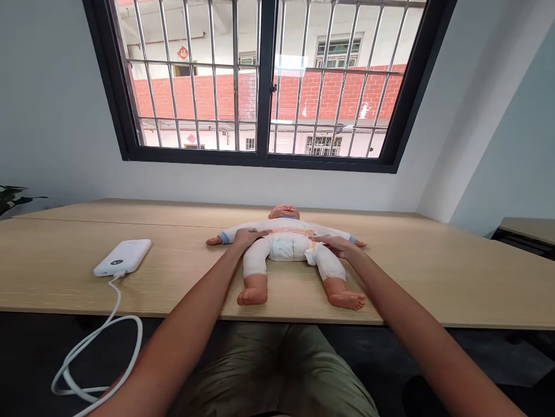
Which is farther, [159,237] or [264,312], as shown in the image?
[159,237]

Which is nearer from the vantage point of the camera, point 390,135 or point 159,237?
point 159,237

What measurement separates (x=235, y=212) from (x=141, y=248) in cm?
37.9

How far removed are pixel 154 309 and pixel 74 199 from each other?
133.2cm

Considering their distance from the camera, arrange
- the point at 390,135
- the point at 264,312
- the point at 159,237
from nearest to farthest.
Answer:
the point at 264,312 < the point at 159,237 < the point at 390,135

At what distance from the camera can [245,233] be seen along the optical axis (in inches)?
19.03

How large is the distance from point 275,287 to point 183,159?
915 millimetres

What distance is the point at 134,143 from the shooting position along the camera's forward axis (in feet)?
3.02

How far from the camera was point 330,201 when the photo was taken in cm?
156.3

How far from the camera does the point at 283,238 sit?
0.47 m

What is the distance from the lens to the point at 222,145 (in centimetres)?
469.8

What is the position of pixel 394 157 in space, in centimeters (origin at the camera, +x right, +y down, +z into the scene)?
(60.7, -34.8, 94.3)

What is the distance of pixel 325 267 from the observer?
15.33 inches

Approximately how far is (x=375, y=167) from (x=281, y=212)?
0.69m

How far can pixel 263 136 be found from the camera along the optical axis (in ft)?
2.97

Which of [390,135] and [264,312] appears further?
[390,135]

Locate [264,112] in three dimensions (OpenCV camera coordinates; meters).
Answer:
(-0.059, -0.598, 0.862)

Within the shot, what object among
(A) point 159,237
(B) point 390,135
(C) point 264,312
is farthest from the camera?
(B) point 390,135

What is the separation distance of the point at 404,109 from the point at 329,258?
101.5 centimetres

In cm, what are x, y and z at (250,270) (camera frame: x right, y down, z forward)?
(-5.5, 16.5, 37.1)

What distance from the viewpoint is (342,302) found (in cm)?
32.4

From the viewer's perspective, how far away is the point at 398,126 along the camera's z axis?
2.937 ft

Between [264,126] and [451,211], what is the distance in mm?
1056
